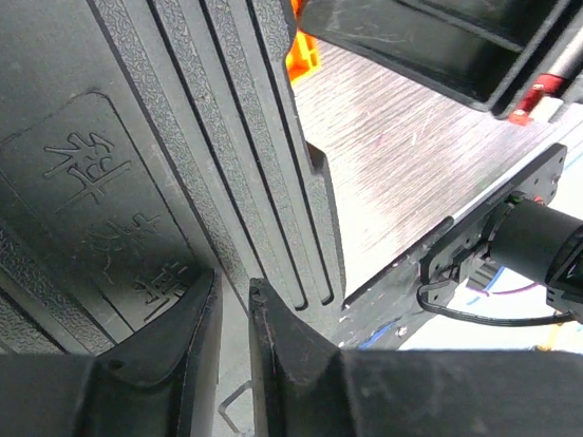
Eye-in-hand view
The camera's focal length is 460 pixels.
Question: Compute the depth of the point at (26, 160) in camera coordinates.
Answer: 94mm

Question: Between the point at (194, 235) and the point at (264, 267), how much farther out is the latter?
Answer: 26mm

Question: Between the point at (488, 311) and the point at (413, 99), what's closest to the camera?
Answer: the point at (413, 99)

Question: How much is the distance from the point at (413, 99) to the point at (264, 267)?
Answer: 176mm

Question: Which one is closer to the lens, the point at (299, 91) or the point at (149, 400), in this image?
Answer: the point at (149, 400)

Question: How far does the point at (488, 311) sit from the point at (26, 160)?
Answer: 534mm

